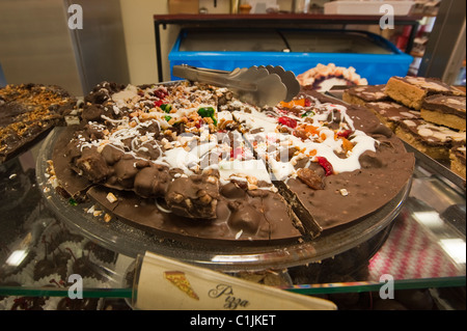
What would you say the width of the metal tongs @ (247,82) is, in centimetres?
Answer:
About 4.4 cm.
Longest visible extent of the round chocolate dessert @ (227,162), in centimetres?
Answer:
Best guess, 34.5 cm.
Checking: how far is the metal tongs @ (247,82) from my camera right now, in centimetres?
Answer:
The depth is 49.2 cm.
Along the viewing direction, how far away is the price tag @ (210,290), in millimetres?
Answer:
The camera is 255 mm from the price tag @ (210,290).
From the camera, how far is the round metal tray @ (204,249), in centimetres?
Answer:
It's 29.5 cm away.
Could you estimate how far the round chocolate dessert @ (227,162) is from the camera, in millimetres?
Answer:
Estimated at 358 mm.
